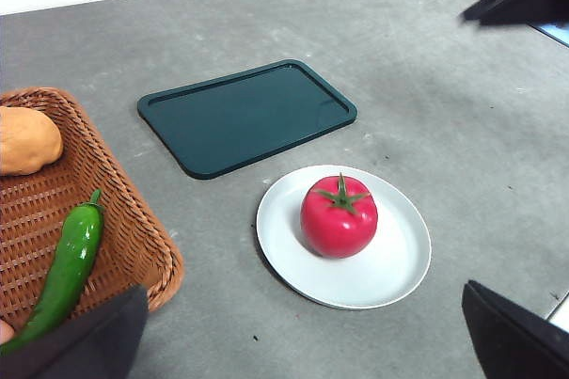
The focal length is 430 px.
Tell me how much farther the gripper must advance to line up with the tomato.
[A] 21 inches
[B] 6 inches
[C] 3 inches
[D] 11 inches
[D]
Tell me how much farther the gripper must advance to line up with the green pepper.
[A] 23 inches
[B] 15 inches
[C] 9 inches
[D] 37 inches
[C]
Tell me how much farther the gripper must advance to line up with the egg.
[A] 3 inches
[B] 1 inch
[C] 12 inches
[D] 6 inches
[D]
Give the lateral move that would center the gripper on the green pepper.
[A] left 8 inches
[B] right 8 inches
[A]
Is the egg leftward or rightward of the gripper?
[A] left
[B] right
[A]
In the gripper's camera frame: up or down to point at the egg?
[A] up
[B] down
[B]
